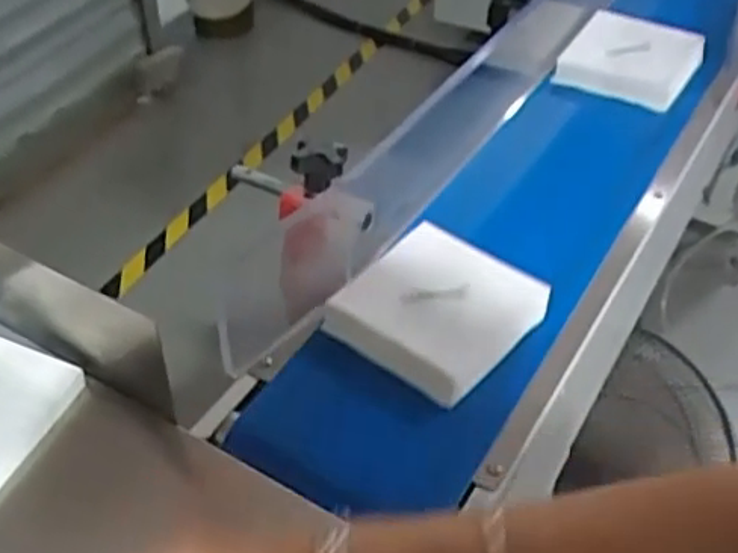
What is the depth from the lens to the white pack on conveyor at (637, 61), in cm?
88.4
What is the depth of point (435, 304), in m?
0.621
